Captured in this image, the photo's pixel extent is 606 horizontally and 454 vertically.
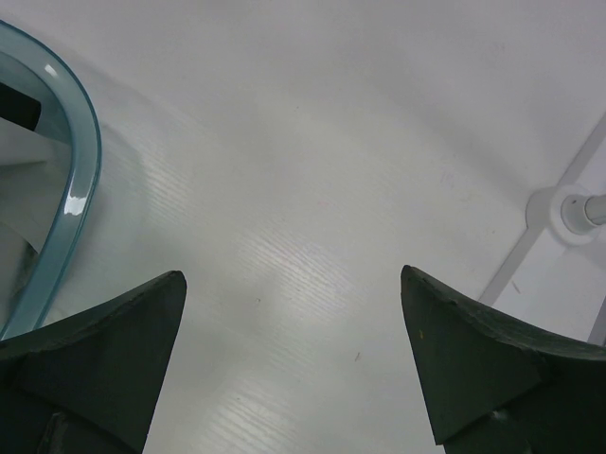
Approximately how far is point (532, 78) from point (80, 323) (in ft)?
1.39

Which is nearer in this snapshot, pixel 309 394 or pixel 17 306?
pixel 17 306

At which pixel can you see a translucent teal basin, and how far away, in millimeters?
(75, 183), 189 millimeters

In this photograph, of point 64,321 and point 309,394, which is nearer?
point 64,321

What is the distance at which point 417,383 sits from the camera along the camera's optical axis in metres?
0.30

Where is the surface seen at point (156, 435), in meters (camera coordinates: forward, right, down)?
(0.253, -0.101, 0.141)

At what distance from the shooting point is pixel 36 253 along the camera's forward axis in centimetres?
22.2

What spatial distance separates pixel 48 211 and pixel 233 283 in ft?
0.41

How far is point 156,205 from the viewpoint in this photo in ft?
0.88

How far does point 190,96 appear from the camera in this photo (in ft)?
0.93

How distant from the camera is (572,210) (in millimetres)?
315

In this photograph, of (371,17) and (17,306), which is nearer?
(17,306)

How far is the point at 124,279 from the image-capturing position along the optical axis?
25.9 cm

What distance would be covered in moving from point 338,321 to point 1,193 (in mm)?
232

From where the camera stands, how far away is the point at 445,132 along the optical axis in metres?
0.33

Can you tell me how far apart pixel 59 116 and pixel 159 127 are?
7.2 centimetres

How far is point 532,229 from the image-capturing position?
0.33 meters

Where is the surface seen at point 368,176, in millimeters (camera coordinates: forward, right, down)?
(310, 53, -44)
